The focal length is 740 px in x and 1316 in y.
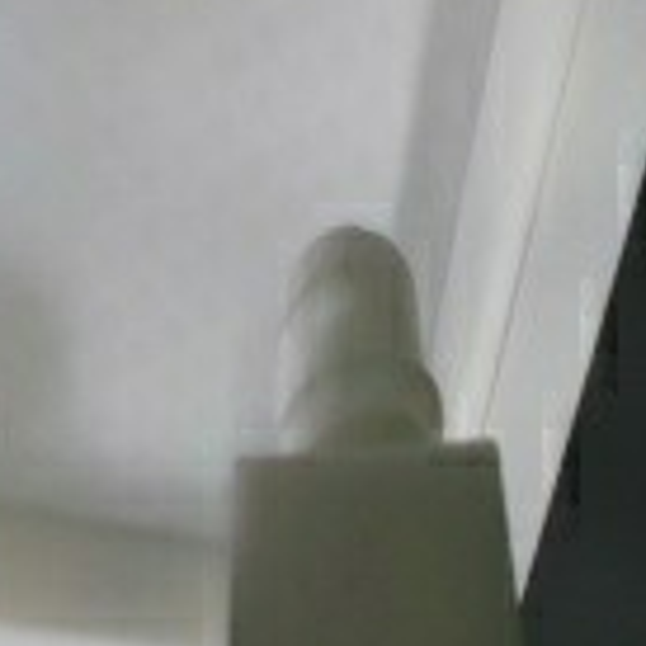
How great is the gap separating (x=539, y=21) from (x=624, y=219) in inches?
1.23

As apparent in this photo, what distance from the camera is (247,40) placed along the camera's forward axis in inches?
6.71

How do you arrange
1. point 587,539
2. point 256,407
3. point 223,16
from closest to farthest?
point 223,16 < point 256,407 < point 587,539

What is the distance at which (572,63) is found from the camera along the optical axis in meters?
0.152

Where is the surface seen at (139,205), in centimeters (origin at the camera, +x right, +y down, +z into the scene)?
(-4.5, -1.6, 18.2)

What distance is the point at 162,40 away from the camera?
0.554ft

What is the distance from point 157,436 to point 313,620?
0.137 meters

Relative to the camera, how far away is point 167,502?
211 mm

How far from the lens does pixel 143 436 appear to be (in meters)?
0.204

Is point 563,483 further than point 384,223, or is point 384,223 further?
point 563,483

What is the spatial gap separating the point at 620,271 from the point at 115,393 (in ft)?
0.444

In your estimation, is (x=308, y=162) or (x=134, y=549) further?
(x=134, y=549)

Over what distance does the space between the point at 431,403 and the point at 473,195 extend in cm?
9.2

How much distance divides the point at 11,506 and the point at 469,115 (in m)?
0.136

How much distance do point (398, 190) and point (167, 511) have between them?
8.4 centimetres

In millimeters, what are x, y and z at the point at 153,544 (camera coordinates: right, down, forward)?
(-48, 35, 210)

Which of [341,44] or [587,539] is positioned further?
[587,539]

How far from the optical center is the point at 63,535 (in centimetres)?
20.4

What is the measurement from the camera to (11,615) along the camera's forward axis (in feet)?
0.619

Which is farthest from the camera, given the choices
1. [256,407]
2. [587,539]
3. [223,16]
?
[587,539]

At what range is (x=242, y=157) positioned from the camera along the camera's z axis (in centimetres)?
17.9

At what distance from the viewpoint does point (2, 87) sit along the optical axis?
6.68 inches

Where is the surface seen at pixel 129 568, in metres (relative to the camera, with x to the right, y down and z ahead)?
(-0.053, 0.038, 0.203)
